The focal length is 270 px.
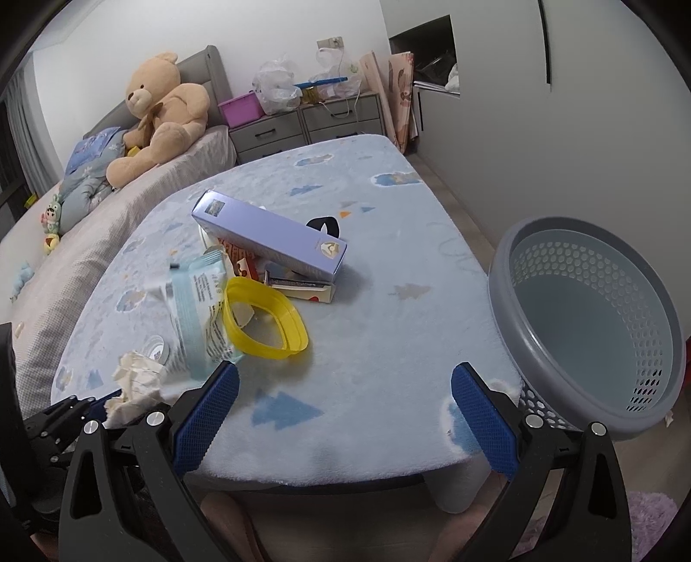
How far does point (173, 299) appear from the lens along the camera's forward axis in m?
0.163

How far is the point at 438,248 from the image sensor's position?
0.260m

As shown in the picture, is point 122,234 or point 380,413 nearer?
point 380,413

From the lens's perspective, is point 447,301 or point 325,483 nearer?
point 325,483

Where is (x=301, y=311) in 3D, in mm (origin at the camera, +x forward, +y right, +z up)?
(239, -41, -20)

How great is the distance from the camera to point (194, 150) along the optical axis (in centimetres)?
99.0

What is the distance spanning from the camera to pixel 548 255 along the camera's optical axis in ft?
0.888

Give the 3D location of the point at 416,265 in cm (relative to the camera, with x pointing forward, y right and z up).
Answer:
(25.0, 6.9, 2.3)

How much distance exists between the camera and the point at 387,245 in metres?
0.279

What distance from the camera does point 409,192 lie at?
350mm

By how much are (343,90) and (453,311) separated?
5.177 feet

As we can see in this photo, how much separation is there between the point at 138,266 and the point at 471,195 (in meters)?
1.125

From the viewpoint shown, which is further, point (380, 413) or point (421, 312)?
point (421, 312)

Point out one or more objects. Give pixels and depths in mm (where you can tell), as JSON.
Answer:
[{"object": "yellow ring", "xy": [264, 317]}, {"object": "grey perforated basket", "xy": [591, 320]}, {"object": "purple box", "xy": [269, 239], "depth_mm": 215}, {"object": "teddy bear", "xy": [162, 110], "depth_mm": 1015}]

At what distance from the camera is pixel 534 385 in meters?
0.143

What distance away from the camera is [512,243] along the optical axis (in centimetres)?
21.9

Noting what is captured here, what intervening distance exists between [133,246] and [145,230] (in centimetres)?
6.4

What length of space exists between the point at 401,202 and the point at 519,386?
10.43 inches
